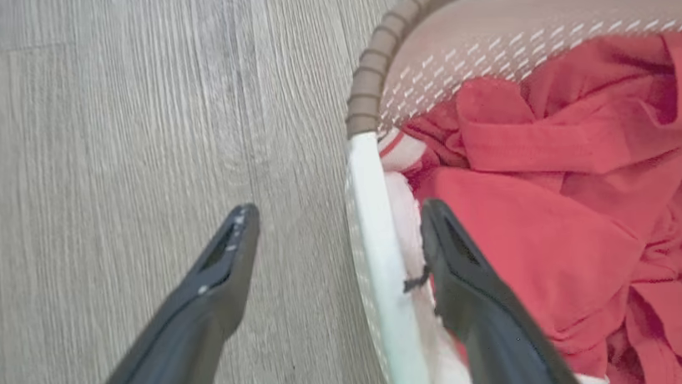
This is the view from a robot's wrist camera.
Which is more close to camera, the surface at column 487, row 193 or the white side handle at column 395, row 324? white side handle at column 395, row 324
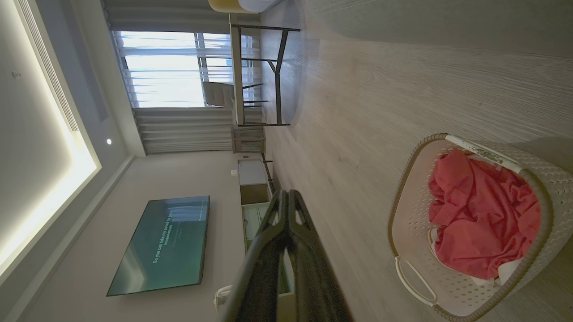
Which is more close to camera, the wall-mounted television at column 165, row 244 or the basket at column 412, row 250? basket
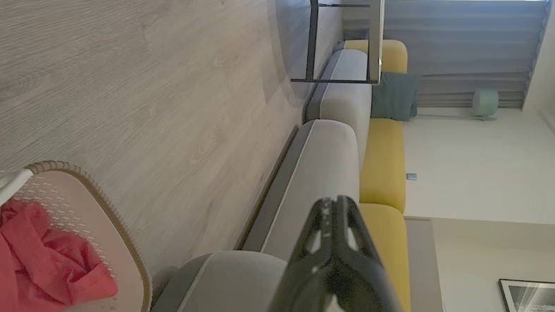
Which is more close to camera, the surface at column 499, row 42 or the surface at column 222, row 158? surface at column 222, row 158
